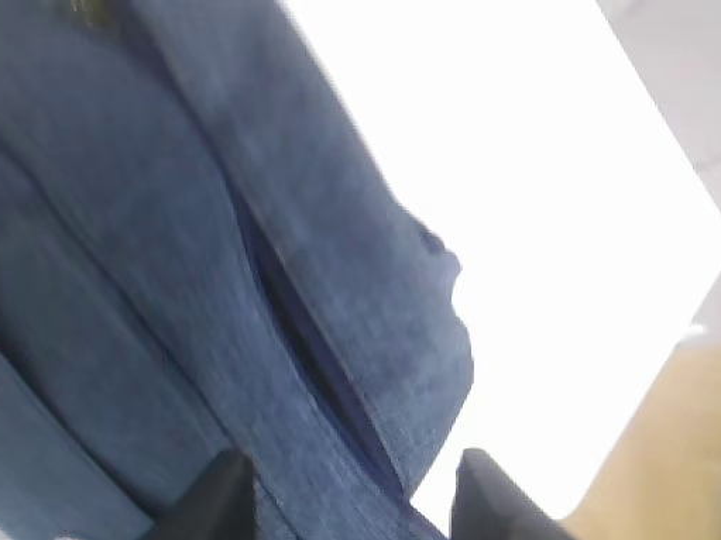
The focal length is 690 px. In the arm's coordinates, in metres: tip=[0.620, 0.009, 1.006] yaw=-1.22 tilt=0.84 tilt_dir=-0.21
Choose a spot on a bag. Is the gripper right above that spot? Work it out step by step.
Bag: pixel (243, 282)
Spot straight below the gripper: (72, 523)
Error right in the picture ≈ 0.000 m
Error up in the picture ≈ 0.059 m
Picture right, in the arm's axes = (cos(yaw), sin(yaw)) = (cos(-1.22), sin(-1.22)) = (0.344, -0.939)
Picture up, in the arm's axes = (-sin(yaw), cos(yaw)) = (0.939, 0.344)
Move = error right × picture right + error up × picture up = 0.000 × (0.344, -0.939) + 0.059 × (0.939, 0.344) = (0.055, 0.020) m
New position = tip + move = (0.620, 0.009) + (0.055, 0.020) = (0.675, 0.029) m
Distance to move = √(0.055² + 0.020²) = 0.059 m
Lined up (within 0.02 m)? 0.059 ≥ 0.02, so no
